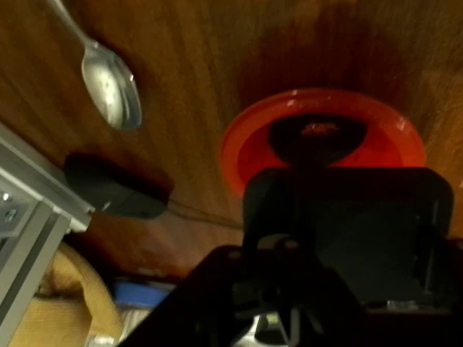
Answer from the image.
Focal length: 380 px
Q1. To slide the black mouse to the nearest side edge of the photo, which way should it move, left or right?
A1. Left.

Q2. To push the red bowl located at [384, 121] aside, should the gripper travel along the left or right part of the frame?
A2. Right.

Q3. With col = 1 - int(2 * x / width), which index would the black mouse get, column 1 or column 0?
A3. Column 1.

